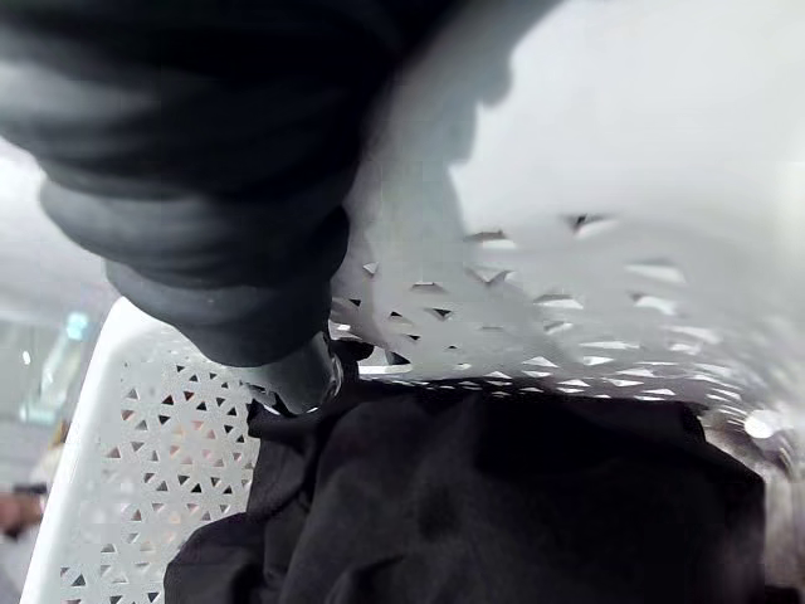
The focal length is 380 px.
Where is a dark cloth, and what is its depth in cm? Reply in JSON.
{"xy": [443, 468], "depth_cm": 12.7}
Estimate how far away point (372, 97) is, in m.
0.05
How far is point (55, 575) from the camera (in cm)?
15.2
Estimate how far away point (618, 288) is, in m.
0.07
